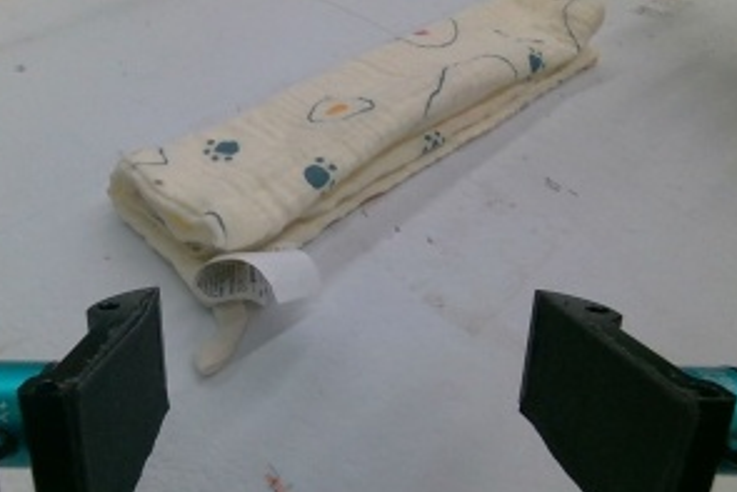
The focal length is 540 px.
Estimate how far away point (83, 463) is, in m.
0.071
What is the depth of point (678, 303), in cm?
21.0
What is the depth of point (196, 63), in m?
0.308
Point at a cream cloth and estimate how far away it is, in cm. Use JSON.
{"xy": [243, 188], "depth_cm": 20.0}
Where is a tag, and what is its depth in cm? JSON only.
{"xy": [263, 278], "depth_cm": 18.4}
